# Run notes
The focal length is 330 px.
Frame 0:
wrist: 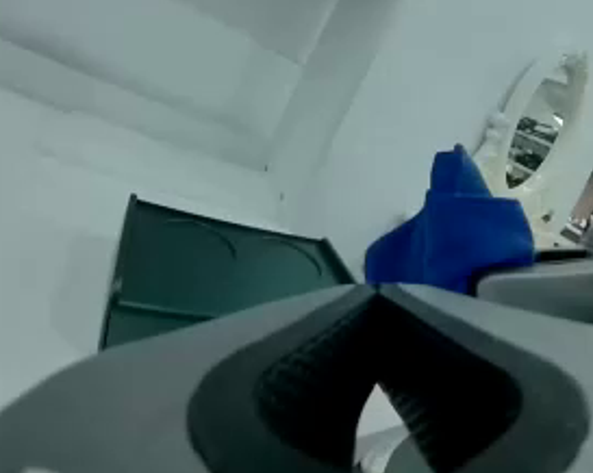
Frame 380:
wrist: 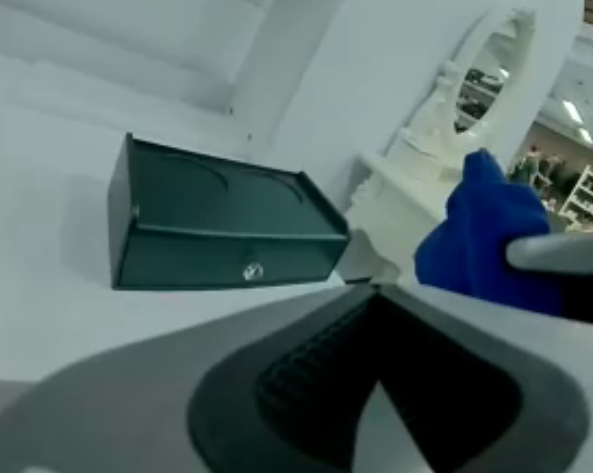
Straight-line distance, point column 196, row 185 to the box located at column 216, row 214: 0.05 m.
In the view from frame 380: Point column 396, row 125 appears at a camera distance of 1.05 m.
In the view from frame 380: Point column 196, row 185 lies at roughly 0.35 m from the camera.
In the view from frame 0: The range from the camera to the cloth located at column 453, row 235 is 0.17 m.
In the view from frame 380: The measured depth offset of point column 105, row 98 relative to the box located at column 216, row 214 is 0.20 m.
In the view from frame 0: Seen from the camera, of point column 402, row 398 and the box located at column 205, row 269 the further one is the box located at column 205, row 269.
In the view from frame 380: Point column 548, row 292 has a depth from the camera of 0.21 m.
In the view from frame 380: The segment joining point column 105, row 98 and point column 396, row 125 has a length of 0.88 m.
